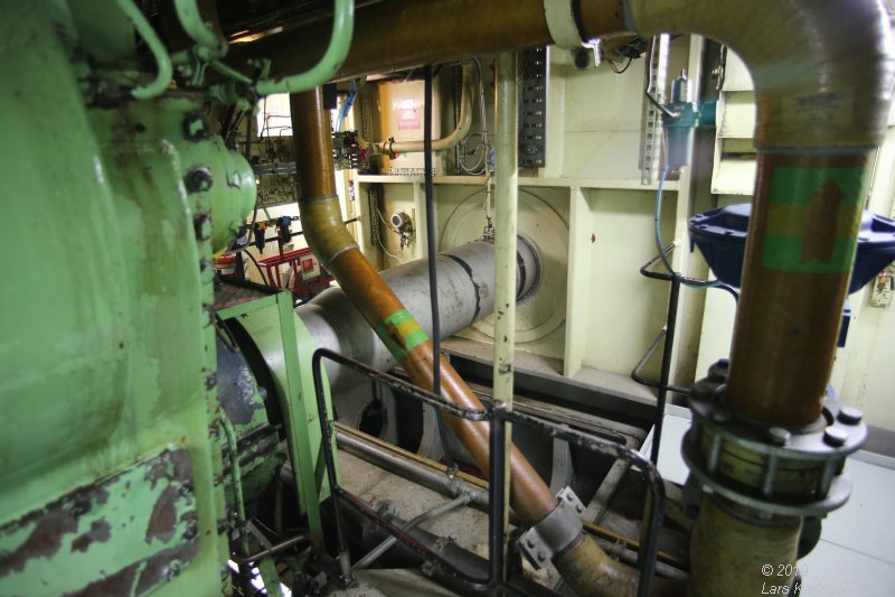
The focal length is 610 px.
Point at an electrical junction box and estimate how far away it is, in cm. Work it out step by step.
Location: (407, 126)
Endpoints: (402, 82), (413, 175)
Size in the image = sqrt((413 - 402)^2 + (175 - 82)^2) = 94 px
Real size: about 60.7 cm
Distance from the camera = focal length * real size / size in the image = 610 * 60.7 / 94 = 393.9 cm
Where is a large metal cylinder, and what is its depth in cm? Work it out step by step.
Location: (414, 294)
Endpoints: (316, 343), (537, 255)
Size in the image = sqrt((537 - 316)^2 + (343 - 255)^2) = 238 px
Real size: about 115.4 cm
Distance from the camera = focal length * real size / size in the image = 610 * 115.4 / 238 = 295.8 cm
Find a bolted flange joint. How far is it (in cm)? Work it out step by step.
Location: (771, 455)
Endpoints: (686, 435), (847, 477)
Size in the image = sqrt((847 - 686)^2 + (477 - 435)^2) = 166 px
Real size: about 34.2 cm
Distance from the camera = focal length * real size / size in the image = 610 * 34.2 / 166 = 125.7 cm
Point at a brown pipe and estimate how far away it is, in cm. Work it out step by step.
Location: (420, 344)
Endpoints: (290, 98), (599, 595)
Size in the image = sqrt((599 - 290)^2 + (595 - 98)^2) = 585 px
Real size: about 226.5 cm
Distance from the camera = focal length * real size / size in the image = 610 * 226.5 / 585 = 236.2 cm
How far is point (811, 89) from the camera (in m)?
1.153
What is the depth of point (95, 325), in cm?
105.5
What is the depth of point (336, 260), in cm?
251.8
